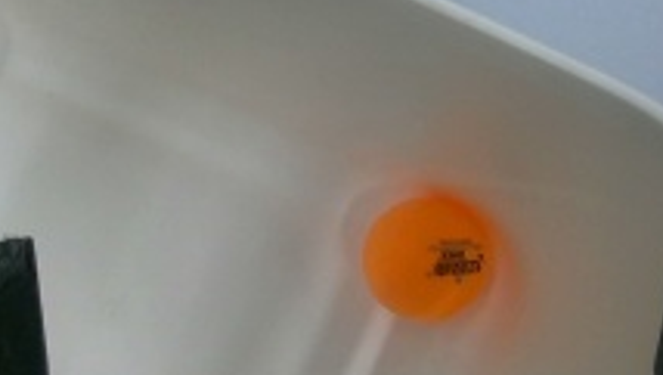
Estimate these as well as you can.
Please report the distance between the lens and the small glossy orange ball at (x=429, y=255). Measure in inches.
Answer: 9.3 in
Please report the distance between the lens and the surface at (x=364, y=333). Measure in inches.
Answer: 9.5 in
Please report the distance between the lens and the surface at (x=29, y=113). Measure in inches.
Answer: 10.0 in
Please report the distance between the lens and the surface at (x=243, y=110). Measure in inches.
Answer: 9.6 in
